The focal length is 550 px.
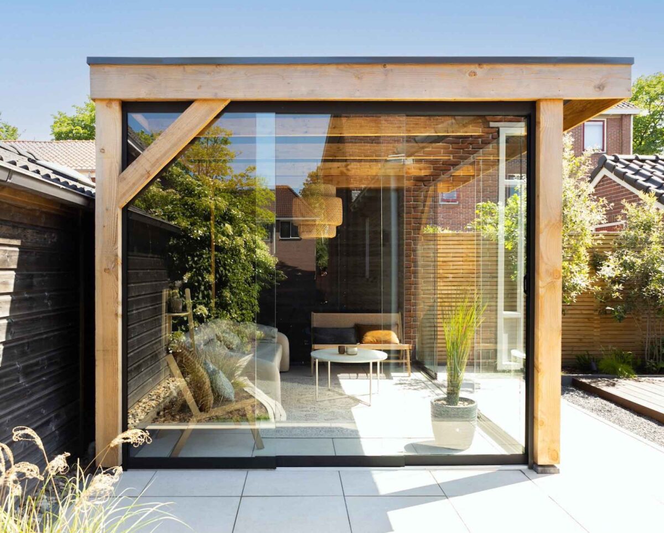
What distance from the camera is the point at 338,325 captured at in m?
4.22

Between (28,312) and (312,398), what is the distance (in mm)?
1956

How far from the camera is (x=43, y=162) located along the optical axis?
15.5 feet

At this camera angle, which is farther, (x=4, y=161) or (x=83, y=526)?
(x=4, y=161)

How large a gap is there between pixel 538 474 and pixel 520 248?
157cm

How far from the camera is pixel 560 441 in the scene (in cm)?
390

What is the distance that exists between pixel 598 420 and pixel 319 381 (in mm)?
2793

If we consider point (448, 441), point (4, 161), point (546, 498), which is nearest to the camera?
point (4, 161)

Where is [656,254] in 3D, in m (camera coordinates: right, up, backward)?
(3.98, 0.15, -6.77)

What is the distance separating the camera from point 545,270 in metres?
3.80

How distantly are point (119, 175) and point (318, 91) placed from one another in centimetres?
146

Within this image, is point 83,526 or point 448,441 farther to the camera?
point 448,441

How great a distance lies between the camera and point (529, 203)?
3.95m

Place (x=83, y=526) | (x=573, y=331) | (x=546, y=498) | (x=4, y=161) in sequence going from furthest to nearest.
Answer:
(x=573, y=331) > (x=546, y=498) > (x=4, y=161) > (x=83, y=526)

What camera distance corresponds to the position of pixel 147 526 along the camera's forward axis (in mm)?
3000

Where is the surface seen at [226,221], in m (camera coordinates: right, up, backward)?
(-0.73, 0.31, -3.81)

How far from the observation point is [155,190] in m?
3.85

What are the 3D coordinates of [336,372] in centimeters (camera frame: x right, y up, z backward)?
(4, -80, -413)

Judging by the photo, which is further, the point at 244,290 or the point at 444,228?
the point at 444,228

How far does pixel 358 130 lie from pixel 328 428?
215cm

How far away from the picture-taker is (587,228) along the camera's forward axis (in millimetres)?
7055

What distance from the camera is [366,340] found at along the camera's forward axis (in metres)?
4.16

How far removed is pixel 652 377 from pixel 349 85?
5.51 meters
